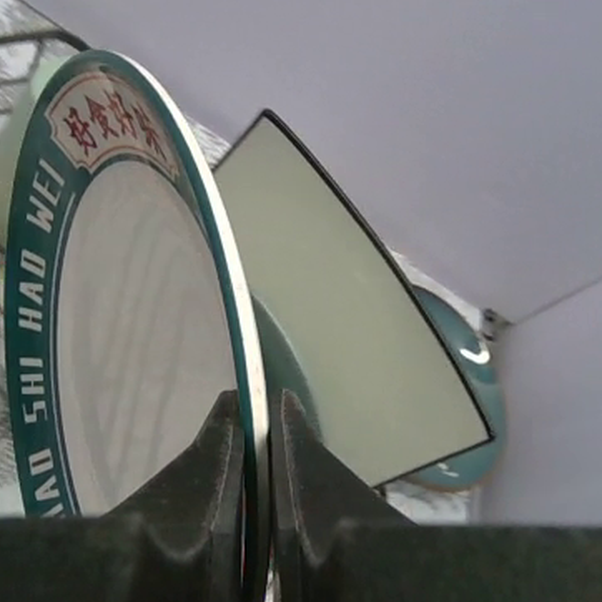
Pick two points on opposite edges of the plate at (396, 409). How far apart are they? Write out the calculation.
Physical span ≈ 21.0 cm
Opposite edges: (248, 130), (423, 464)
Apparent span = √((423 − 248)² + (464 − 130)²) = 377 px
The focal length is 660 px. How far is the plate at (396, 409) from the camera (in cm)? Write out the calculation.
Depth = focal length × physical span / apparent span = 660 × 21.0 / 377 = 36.8 cm
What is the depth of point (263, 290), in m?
0.392
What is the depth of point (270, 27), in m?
0.580
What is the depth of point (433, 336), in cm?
34.4
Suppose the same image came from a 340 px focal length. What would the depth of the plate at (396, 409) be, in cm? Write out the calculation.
Depth = focal length × physical span / apparent span = 340 × 21.0 / 377 = 18.9 cm
